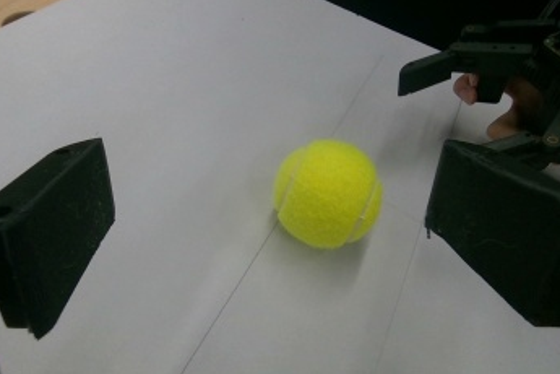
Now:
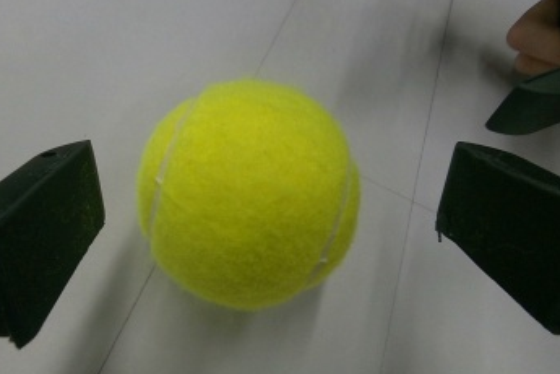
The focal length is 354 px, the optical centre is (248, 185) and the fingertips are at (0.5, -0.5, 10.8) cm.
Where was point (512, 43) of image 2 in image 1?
[489, 134]
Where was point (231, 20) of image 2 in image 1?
[313, 112]
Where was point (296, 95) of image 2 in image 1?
[352, 146]
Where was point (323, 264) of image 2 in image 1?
[362, 220]
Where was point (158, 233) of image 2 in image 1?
[289, 198]
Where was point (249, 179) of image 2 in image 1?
[332, 175]
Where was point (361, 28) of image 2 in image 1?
[393, 121]
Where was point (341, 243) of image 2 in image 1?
[372, 212]
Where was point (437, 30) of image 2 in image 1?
[446, 125]
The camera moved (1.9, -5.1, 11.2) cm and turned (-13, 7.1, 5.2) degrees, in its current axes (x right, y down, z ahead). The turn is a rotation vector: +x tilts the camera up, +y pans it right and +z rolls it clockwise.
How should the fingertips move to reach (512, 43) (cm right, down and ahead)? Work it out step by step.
Same point in image 1: (489, 134)
Lens distortion: small
Without the rotation = (489, 134) rotated by (13, -7.1, -5.2) degrees = (434, 35)
Disparity in x = 434 - 512 = -78 px
Pixels from centre = 434 - 248 = 186 px
Depth = (focal length * move right - pixels from centre * move ahead) / disparity = (354 * 1.9 - 186 * 11.2) / (-78) = (672.6 - 2083.2) / (-78) = -1410.6 / (-78) = 18.1 cm
Right of the camera ~ 13.7 cm
Down from the camera ~ -7.4 cm
From the fingertips = (right, down, depth) - fingertips = (13.7, -7.4, 18.1) - (0.5, -0.5, 10.8) = (13.2, -6.9, 7.3) cm
Is that point where the fingertips would close? no
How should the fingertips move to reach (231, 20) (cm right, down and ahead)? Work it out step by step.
Same point in image 1: (313, 112)
Lens distortion: small
Without the rotation = (313, 112) rotated by (13, -7.1, -5.2) degrees = (261, 20)
Disparity in x = 261 - 231 = 30 px
Pixels from centre = 261 - 248 = 13 px
Depth = (focal length * move right - pixels from centre * move ahead) / disparity = (354 * 1.9 - 13 * 11.2) / 30 = (672.6 - 145.6) / 30 = 527 / 30 = 17.6 cm
Right of the camera = (x - centre x) * depth / focal length = (231 - 248) * 17.6 / 354 = -0.8 cm
Down from the camera = (y - centre y) * depth / focal length = (20 - 185) * 17.6 / 354 = -8.2 cm
From the fingertips = (right, down, depth) - fingertips = (-0.8, -8.2, 17.6) - (0.5, -0.5, 10.8) = (-1.3, -7.7, 6.8) cm
Is that point where the fingertips would close? no
